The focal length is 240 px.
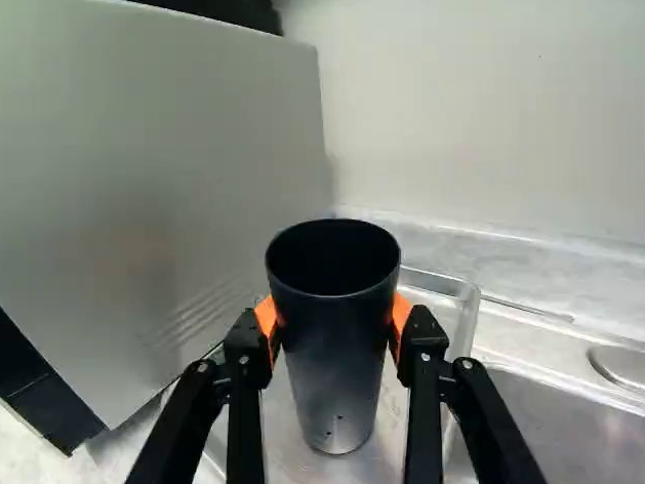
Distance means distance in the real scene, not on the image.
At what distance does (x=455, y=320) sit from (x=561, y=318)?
13.6cm

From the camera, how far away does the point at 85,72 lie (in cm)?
15.1

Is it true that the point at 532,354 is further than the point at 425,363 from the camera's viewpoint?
Yes

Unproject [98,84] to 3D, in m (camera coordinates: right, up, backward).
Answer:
(-0.139, 0.098, -0.157)

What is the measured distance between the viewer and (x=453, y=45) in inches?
11.35

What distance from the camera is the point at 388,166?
1.274ft

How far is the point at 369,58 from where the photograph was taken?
1.133 ft

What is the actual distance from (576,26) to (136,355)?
0.508 meters

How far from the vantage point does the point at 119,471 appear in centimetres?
18.5

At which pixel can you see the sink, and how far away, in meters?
(549, 427), 0.223 meters

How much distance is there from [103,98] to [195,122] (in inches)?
2.39

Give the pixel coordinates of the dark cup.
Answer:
[337, 346]

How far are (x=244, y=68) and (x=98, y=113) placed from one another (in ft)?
0.431

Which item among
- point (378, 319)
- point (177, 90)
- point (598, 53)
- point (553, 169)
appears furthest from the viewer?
point (553, 169)

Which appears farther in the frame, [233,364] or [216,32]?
[216,32]

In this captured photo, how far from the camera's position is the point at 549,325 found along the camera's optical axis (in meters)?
0.279

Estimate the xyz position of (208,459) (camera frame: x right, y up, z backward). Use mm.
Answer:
(-90, -172, -186)

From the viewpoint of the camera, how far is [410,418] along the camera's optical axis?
9.2 cm

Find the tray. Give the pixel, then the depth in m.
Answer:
(468,324), 0.276 m

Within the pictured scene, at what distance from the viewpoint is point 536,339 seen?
0.265 meters
